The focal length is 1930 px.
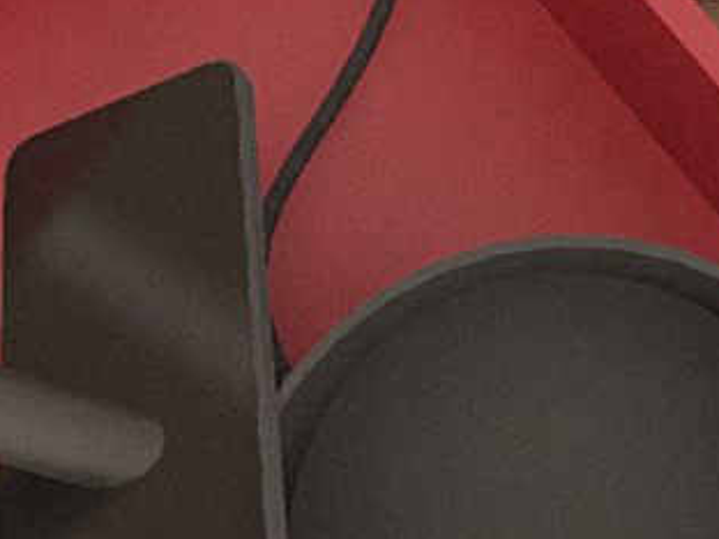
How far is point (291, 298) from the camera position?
57.7 centimetres

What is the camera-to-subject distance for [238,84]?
50.9cm

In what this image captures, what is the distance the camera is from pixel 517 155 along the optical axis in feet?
1.930

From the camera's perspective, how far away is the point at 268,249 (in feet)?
1.885

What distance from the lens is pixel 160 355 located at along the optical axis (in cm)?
47.5

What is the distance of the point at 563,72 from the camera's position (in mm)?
594

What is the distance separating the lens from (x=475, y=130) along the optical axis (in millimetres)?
589

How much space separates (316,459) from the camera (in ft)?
1.807
